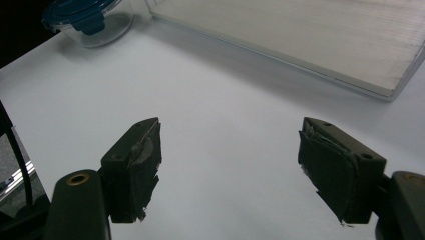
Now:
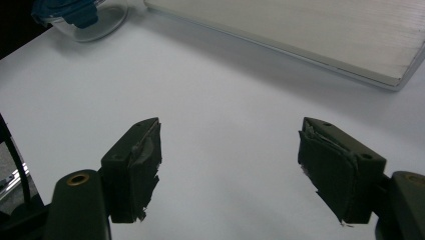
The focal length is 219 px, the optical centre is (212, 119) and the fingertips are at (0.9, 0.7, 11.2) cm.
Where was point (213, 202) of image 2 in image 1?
[212, 203]
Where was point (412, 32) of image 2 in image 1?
[405, 46]
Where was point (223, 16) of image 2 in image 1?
[225, 26]
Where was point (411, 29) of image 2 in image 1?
[404, 43]
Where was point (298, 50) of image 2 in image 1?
[297, 60]
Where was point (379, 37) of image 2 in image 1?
[374, 50]
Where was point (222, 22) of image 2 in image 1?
[224, 32]
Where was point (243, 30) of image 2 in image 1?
[244, 40]
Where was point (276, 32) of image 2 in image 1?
[276, 43]
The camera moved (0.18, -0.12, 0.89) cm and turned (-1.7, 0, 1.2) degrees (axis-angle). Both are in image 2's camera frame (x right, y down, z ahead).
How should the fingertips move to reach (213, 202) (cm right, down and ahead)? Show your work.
Same point in image 1: (212, 203)
Lens distortion: small
Without the rotation = (212, 203) rotated by (1.7, 0, -1.2) degrees = (214, 196)
Shift in y = 196 − 202 = -6 px, too small to triangulate
Depth by eye ≈ 18.7 cm
Right of the camera = (x − centre x) × depth / focal length = (213 − 212) × 18.7 / 219 = 0.1 cm
Down from the camera = (y − centre y) × depth / focal length = (202 − 119) × 18.7 / 219 = 7.1 cm
Offset = (right, down, depth) − fingertips = (0.1, 7.1, 18.7) − (0.9, 0.7, 11.2) = (-0.8, 6.4, 7.5) cm
Is that point where the fingertips would close? no
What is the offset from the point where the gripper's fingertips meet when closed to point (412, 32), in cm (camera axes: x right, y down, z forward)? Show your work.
Same point in image 1: (405, 46)
Lens distortion: small
Without the rotation = (405, 46) rotated by (1.7, 0, -1.2) degrees = (405, 35)
Shift in x = 405 − 412 = -7 px, too small to triangulate
Depth by eye ≈ 21.2 cm
Right of the camera ≈ 19.6 cm
Down from the camera ≈ -8.5 cm
Offset = (right, down, depth) − fingertips = (19.6, -8.5, 21.2) − (0.9, 0.7, 11.2) = (18.7, -9.2, 10.0) cm
Is that point where the fingertips would close? no
